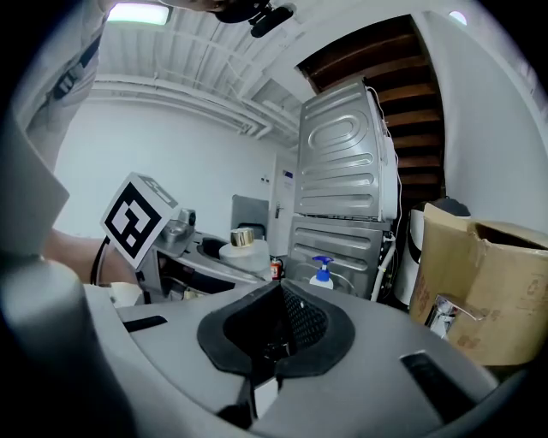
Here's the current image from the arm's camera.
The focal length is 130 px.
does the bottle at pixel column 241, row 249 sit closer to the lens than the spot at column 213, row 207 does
Yes.
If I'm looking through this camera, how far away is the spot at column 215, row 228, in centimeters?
~174.8 cm.
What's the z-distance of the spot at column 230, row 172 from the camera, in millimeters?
~1850 mm.
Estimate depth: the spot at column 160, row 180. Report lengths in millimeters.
~1241 mm.
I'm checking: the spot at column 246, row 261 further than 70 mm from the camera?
Yes.
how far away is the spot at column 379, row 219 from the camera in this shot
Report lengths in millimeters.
~446 mm.
